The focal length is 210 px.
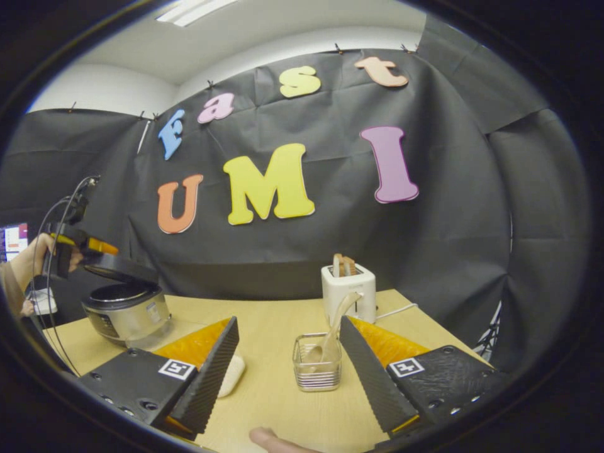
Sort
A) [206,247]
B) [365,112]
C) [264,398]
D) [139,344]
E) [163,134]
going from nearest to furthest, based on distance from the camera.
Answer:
[264,398]
[139,344]
[365,112]
[206,247]
[163,134]

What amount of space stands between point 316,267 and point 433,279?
435 millimetres

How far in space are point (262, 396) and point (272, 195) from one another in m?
0.699

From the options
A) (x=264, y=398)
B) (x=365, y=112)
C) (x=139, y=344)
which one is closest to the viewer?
(x=264, y=398)

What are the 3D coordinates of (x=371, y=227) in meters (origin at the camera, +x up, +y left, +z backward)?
(0.001, -0.233, -0.668)

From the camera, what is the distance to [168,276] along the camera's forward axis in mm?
869

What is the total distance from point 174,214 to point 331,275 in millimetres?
811

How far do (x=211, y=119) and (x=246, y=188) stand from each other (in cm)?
55.8

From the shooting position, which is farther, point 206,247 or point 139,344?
point 206,247

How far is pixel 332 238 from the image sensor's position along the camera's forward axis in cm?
69.7

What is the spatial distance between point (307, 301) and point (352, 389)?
0.499 metres

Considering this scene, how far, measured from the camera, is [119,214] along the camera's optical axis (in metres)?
0.924

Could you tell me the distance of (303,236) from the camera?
72.1 cm

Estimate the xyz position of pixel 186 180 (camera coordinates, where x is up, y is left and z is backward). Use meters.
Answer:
(0.272, 0.562, -0.894)

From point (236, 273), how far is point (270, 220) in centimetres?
27.9

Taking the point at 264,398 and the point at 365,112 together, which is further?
the point at 365,112

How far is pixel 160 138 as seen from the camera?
1008 millimetres

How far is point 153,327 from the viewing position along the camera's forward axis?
361mm

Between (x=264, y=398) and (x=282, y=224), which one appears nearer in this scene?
(x=264, y=398)

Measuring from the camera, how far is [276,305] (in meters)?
0.697

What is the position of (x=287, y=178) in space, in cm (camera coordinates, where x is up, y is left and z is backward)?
(20.2, 5.1, -74.4)

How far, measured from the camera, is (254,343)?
16.51 inches

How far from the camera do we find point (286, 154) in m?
0.750
